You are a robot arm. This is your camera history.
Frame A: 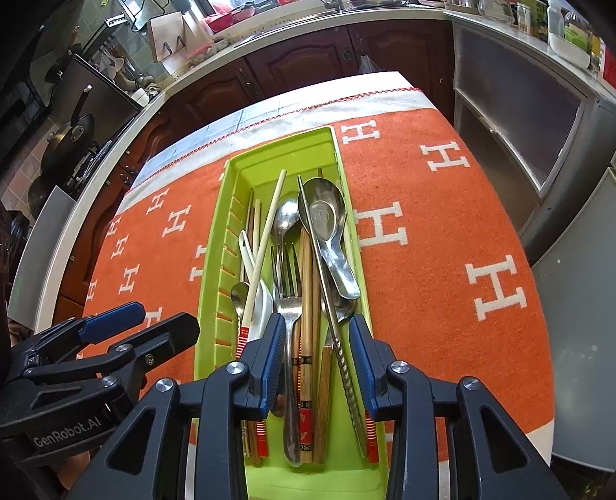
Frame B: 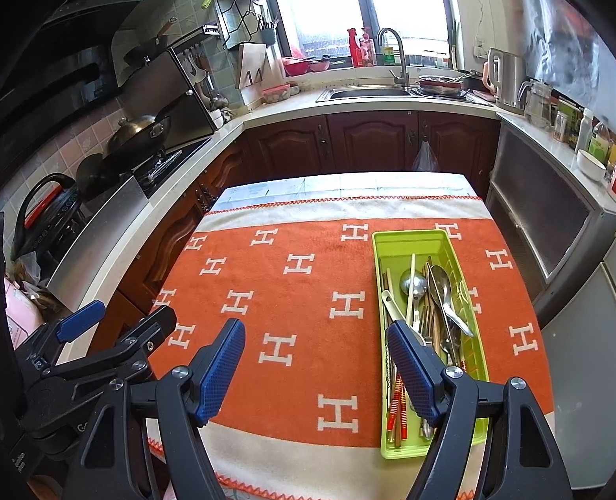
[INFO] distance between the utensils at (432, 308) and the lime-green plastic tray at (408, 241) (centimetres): 11.5
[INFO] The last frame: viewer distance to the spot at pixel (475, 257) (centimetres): 33.3
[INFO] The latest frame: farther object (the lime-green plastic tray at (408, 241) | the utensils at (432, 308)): lime-green plastic tray
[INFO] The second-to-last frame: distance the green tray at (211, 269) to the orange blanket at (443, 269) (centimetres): 18.0
